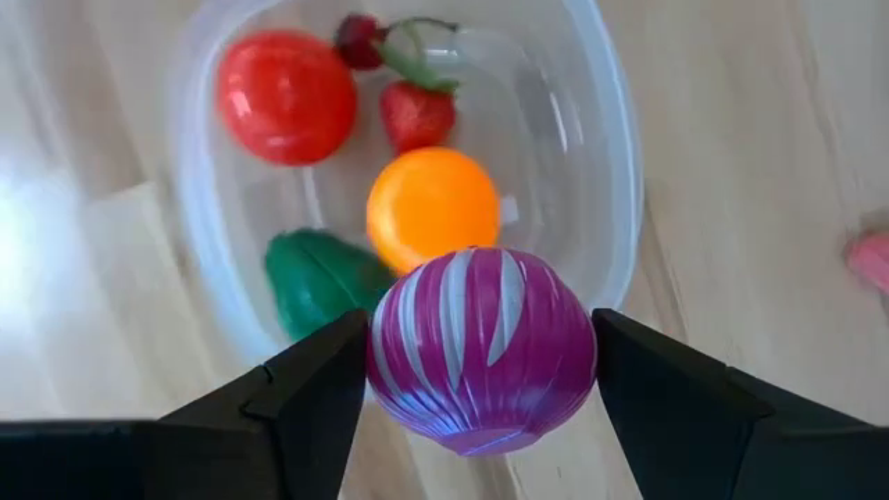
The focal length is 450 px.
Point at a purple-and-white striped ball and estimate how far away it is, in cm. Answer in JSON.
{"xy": [481, 349], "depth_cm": 8.4}
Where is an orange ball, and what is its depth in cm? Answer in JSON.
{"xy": [432, 209], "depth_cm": 16.7}
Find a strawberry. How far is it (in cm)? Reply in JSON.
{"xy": [416, 114], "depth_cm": 18.7}
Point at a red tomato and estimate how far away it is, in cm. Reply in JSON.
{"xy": [284, 96], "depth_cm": 17.2}
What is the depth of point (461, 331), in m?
0.085
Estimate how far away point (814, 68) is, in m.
0.190
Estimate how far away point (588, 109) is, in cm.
20.0
